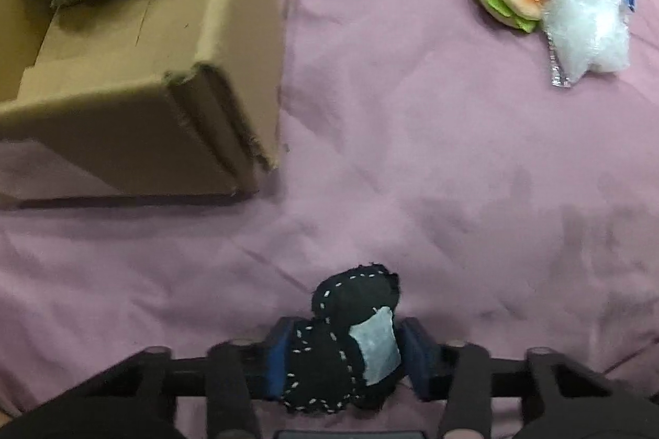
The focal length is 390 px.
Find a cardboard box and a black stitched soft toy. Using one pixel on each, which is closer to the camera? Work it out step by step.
Cardboard box: at (148, 88), depth ≈ 6.2 cm
Black stitched soft toy: at (343, 358), depth ≈ 12.5 cm
Compare the depths: 6.2 < 12.5
Closer: cardboard box
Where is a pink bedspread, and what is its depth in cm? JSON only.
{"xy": [529, 213], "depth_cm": 15.9}
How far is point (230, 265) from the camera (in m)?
0.14
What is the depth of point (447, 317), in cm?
14.7
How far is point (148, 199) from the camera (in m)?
0.14
